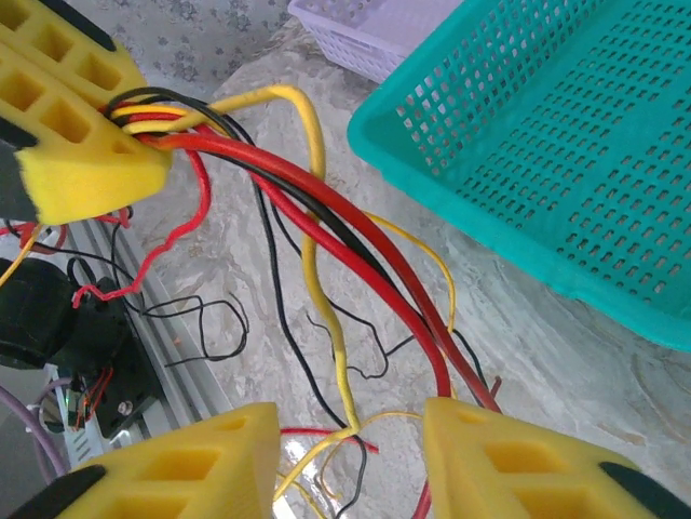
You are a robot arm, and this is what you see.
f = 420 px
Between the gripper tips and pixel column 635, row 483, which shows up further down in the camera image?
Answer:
pixel column 635, row 483
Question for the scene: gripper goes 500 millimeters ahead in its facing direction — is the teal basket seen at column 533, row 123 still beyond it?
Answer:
nope
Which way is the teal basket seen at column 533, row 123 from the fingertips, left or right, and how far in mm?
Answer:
right by 164 millimeters
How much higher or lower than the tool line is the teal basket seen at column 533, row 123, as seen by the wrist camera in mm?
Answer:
up by 23 millimeters
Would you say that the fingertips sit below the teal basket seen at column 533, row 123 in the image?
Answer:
yep
